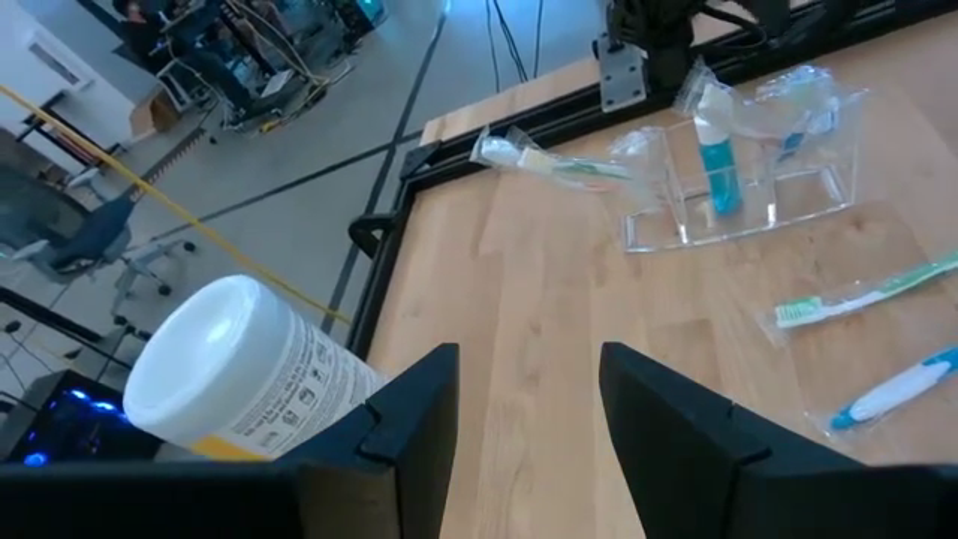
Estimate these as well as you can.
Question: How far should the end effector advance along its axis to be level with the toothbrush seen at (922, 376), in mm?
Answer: 148 mm

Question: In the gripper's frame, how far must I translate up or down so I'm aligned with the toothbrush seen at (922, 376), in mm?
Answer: 97 mm down

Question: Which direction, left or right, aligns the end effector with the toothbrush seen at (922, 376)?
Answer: right

